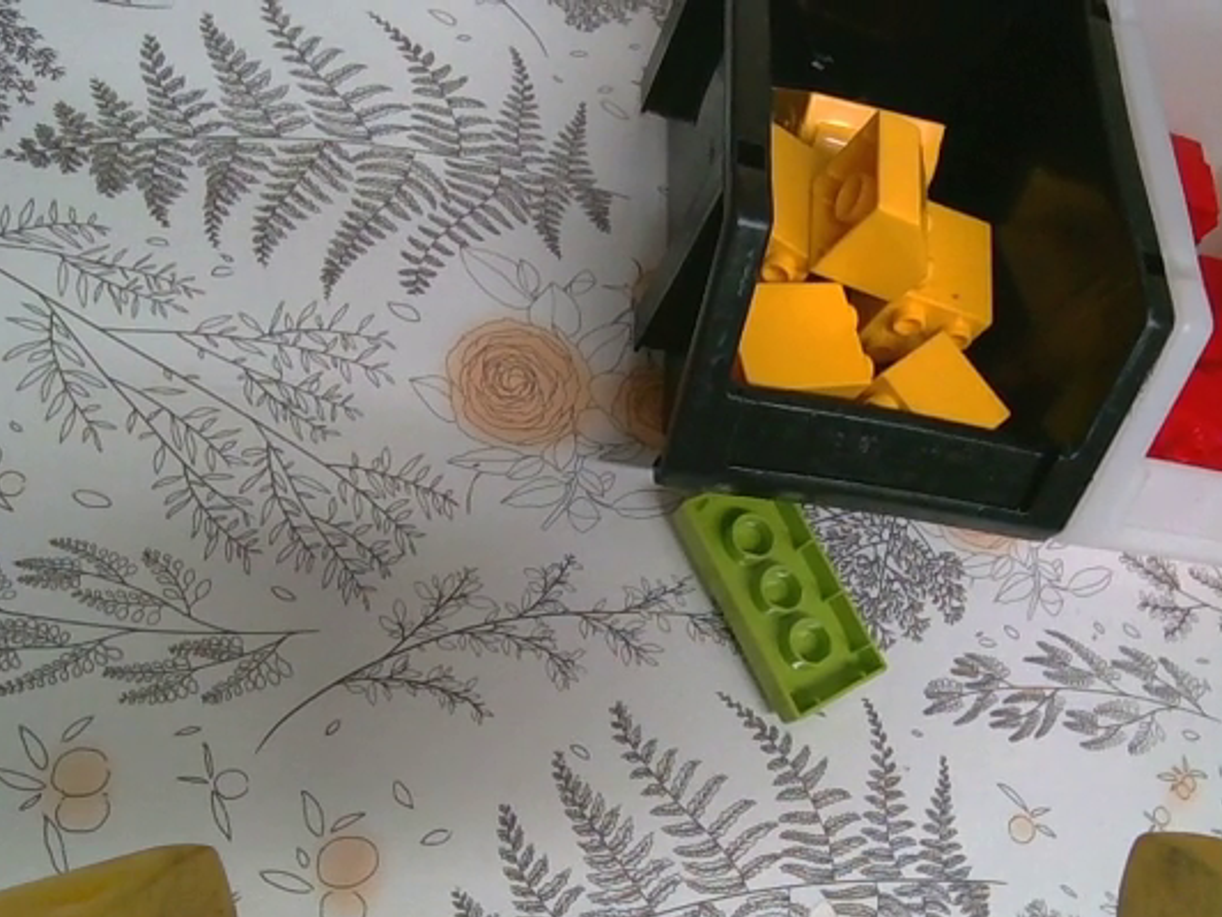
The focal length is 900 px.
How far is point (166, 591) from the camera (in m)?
0.202
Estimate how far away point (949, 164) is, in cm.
31.1
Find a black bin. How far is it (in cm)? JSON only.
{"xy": [1021, 74], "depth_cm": 27.9}
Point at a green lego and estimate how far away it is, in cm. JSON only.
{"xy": [759, 561], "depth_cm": 24.3}
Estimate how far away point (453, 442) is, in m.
0.236
